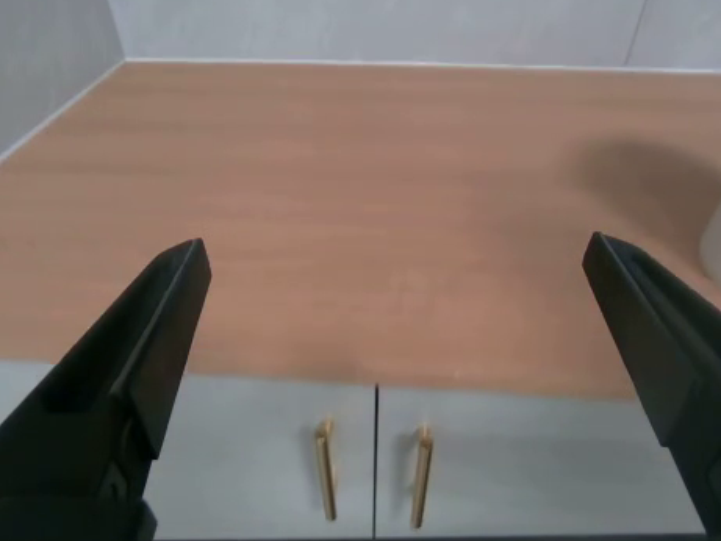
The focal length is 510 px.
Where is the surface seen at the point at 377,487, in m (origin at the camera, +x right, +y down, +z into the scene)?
(0.016, 0.210, 0.496)

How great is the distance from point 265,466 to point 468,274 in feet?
0.836

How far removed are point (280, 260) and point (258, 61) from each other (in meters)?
0.512

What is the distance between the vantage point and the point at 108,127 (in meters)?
0.637

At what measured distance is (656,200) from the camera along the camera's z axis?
0.533 meters

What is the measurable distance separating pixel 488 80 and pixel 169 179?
0.501 metres

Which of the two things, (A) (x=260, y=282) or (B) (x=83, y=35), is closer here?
(A) (x=260, y=282)

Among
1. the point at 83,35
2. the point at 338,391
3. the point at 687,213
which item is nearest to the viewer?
the point at 338,391

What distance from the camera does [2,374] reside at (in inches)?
15.50

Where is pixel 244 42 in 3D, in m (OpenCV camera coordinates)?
(-0.183, -0.359, 0.810)

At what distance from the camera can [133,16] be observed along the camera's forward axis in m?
0.796

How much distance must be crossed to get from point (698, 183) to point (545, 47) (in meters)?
0.341

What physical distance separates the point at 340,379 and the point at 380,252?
0.468 ft

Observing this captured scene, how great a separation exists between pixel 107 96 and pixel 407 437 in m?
0.618

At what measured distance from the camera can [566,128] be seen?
0.665m

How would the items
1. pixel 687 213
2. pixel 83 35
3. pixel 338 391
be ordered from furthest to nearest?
pixel 83 35
pixel 687 213
pixel 338 391

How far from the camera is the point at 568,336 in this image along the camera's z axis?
0.385m

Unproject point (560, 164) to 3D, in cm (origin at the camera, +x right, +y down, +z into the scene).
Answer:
(22.9, -12.2, 59.1)

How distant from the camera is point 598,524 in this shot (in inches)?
20.09

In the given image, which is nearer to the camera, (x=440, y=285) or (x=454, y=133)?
(x=440, y=285)

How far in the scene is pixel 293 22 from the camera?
2.572 ft

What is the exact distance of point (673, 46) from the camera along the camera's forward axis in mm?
766
